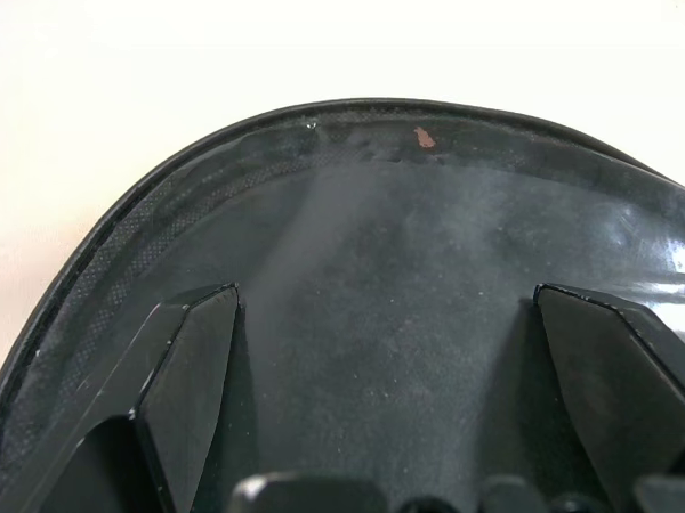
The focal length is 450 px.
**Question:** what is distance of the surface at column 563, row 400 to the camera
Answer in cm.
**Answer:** 9.2 cm

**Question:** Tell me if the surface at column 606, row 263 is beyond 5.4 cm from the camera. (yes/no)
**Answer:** Yes

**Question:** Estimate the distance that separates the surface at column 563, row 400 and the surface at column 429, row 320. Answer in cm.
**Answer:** 3.2 cm

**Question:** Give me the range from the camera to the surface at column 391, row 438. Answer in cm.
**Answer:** 9.1 cm

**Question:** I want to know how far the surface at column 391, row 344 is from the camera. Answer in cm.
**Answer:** 10.1 cm

